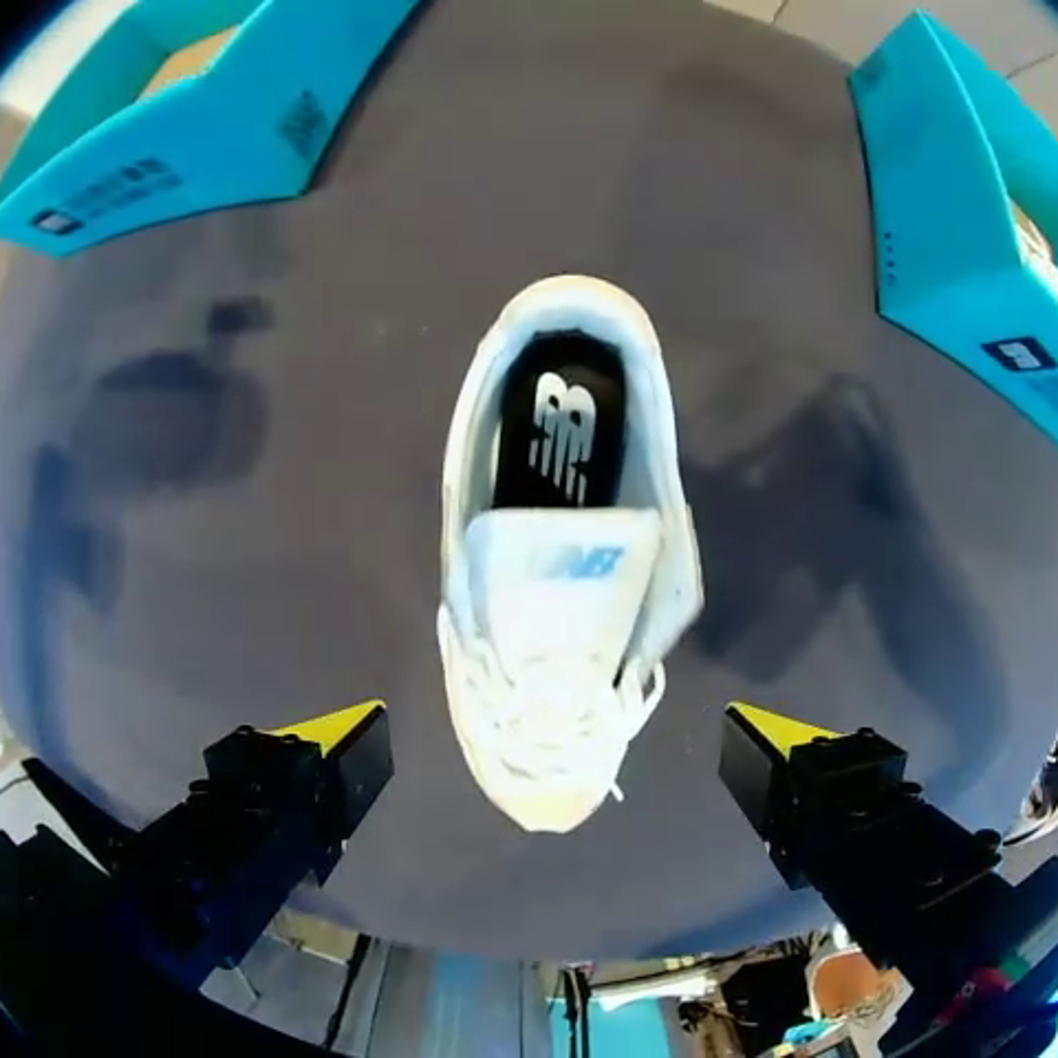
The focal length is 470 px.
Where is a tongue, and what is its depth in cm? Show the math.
Pixel: (563, 574)
Edge pixels: (474, 595), (644, 595)
Span in the image = 644 - 474 = 170 px
Physical span ≈ 5.9 cm
Distance = focal length · physical span / span in the image = 470 · 5.9 / 170 = 16.3 cm
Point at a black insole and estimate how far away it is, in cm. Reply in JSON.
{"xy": [563, 391], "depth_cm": 20.4}
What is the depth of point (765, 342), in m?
0.248
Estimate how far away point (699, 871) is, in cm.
31.7
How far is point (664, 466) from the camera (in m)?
0.171
